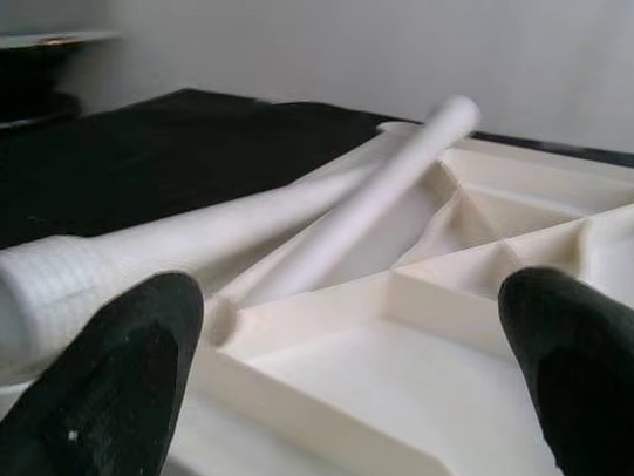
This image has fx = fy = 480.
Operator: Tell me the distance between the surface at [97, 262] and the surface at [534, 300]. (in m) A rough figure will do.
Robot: 0.17 meters.
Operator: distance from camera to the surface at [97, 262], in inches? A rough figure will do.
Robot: 8 inches.
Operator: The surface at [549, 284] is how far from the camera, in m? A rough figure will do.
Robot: 0.09 meters.
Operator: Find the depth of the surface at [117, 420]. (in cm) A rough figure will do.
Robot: 7 centimeters.
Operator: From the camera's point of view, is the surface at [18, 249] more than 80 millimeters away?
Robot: Yes.
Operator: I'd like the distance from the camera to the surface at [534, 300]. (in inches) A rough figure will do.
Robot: 3 inches.
